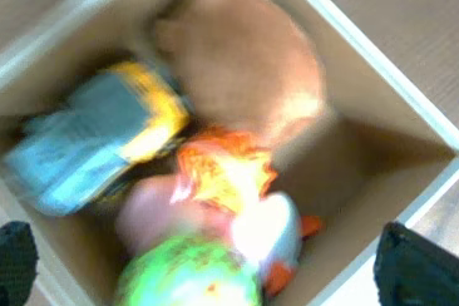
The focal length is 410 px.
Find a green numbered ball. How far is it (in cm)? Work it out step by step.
Location: (186, 284)
Edges: (119, 280), (255, 280)
Size in pixels = 255 - 119 = 136 px
Actual size: about 6.5 cm
Distance = focal length * actual size / size in pixels = 410 * 6.5 / 136 = 19.6 cm
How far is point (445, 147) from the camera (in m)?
0.199
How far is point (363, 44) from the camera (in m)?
0.205
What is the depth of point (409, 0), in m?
0.319
